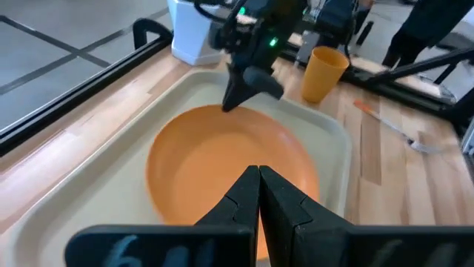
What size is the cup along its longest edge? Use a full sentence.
Based on the photo, the length of the cup is estimated at 12.3 cm.

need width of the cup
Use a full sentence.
The cup is roughly 6.9 cm across.

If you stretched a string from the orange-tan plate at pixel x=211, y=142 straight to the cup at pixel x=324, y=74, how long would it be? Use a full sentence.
The estimated distance from the cup at pixel x=324, y=74 to the orange-tan plate at pixel x=211, y=142 is 27.5 cm.

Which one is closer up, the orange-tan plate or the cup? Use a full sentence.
Between the orange-tan plate and the cup, the one closer to the camera is the orange-tan plate.

